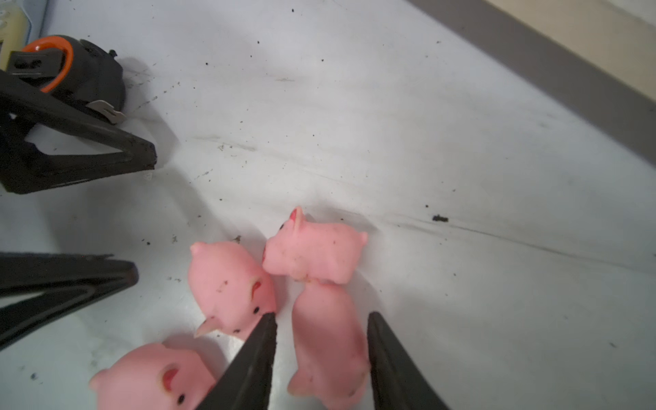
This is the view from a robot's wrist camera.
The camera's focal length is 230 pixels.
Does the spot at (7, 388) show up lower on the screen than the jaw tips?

Yes.

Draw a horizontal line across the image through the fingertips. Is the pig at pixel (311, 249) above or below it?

In the image, the pig at pixel (311, 249) is above the fingertips.

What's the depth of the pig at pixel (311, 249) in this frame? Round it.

I'd estimate 10 centimeters.

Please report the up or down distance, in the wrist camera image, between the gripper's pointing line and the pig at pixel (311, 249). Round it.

You need 2 centimeters up.

